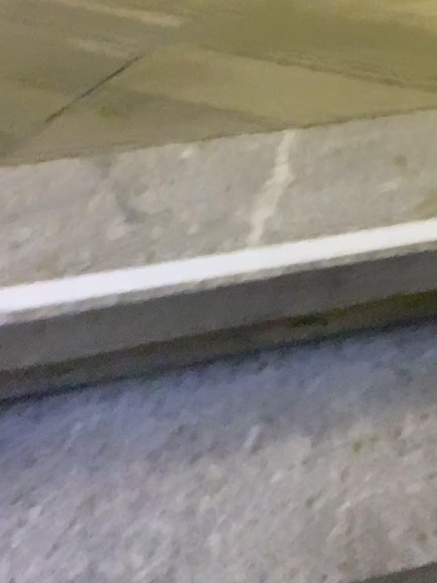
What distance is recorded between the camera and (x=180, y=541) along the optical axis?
109 centimetres

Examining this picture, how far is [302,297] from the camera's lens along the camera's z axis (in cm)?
124

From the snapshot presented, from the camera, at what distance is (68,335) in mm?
1191

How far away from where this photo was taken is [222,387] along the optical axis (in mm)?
1275

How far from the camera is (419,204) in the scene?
132cm

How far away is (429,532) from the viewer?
3.55 ft

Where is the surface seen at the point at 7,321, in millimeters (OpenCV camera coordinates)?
(-237, 32, 1164)

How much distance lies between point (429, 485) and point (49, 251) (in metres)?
0.53

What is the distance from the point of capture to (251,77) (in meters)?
1.66

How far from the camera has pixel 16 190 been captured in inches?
54.2

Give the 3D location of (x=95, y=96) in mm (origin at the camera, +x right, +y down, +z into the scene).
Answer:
(-196, -313, 1611)

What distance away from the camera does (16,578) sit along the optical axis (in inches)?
41.8

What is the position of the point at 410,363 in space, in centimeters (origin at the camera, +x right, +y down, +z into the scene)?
(25, 9, 129)
